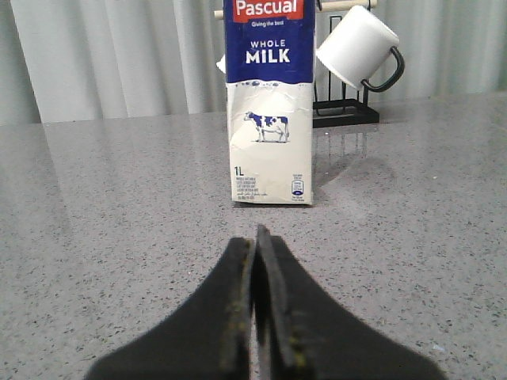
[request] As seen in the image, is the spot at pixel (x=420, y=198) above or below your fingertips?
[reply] above
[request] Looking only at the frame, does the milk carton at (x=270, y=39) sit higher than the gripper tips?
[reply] yes
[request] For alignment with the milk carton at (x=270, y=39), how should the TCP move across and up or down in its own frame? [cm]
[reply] 1.7 right and 6.3 up
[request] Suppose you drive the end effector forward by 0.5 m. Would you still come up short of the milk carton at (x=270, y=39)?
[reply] no
